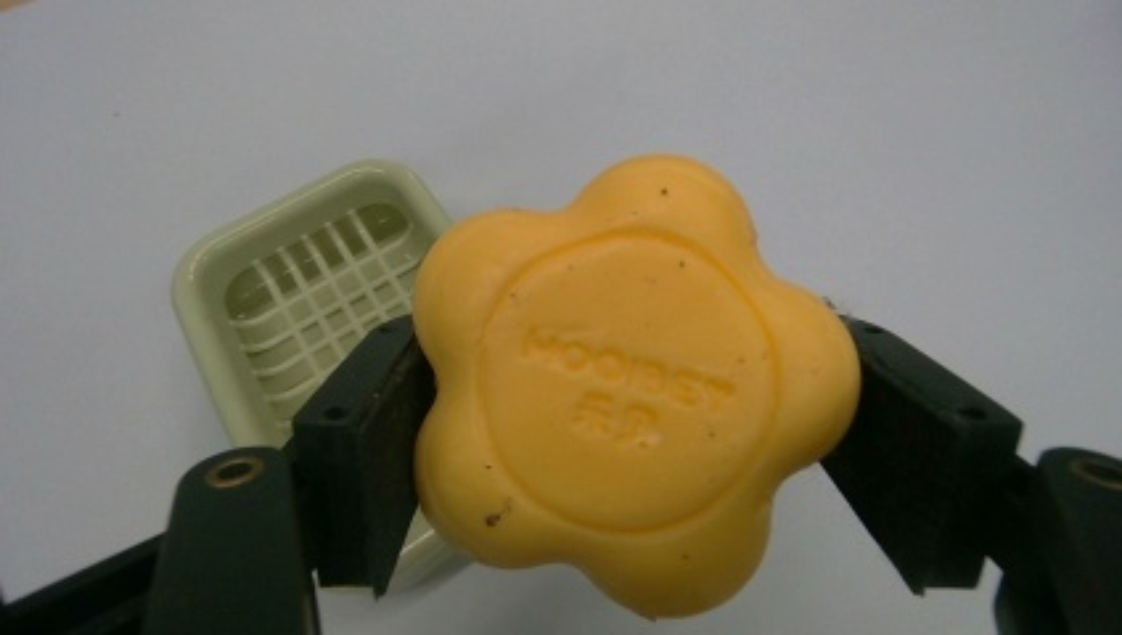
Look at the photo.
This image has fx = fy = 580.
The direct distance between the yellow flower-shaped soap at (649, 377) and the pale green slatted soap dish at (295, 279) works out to 164 millimeters.
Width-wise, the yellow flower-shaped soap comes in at 53 millimeters.
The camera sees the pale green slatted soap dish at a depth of 196 millimeters.
